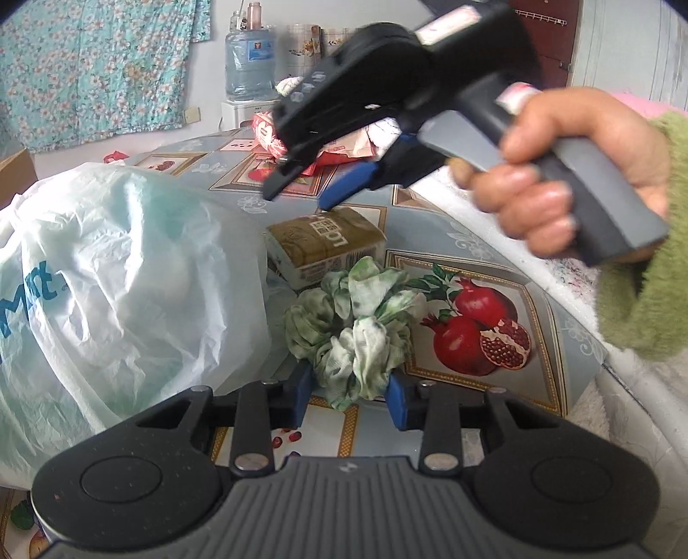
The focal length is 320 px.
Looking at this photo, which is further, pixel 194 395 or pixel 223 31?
pixel 223 31

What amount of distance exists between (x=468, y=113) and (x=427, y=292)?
0.123 metres

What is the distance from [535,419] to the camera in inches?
2.87

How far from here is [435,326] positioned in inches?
7.80

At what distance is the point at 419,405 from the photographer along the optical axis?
3.63 inches

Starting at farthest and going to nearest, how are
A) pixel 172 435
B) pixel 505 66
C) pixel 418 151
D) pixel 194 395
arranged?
pixel 418 151 > pixel 505 66 > pixel 194 395 > pixel 172 435

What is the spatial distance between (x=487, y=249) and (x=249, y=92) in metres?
1.473

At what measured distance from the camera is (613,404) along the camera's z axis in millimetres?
178

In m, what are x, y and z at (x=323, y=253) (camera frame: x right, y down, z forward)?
(-0.016, -0.023, 0.207)

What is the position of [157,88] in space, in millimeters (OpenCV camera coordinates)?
(-930, -978, 1145)

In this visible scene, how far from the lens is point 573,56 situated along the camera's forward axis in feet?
4.352

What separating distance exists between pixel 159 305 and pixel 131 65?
5.547 feet

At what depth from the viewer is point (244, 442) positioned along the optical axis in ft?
0.215

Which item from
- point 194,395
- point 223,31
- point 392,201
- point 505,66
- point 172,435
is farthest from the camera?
point 223,31

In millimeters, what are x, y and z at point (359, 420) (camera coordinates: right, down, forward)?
(5, 62, 144)

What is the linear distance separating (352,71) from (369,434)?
0.168 metres

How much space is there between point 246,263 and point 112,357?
0.066 meters

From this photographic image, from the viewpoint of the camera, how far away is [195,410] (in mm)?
77

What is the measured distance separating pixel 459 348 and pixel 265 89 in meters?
1.577

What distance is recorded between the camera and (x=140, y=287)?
0.097m

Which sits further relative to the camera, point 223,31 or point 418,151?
point 223,31

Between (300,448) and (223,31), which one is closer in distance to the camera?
(300,448)

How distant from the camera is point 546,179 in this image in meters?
0.122
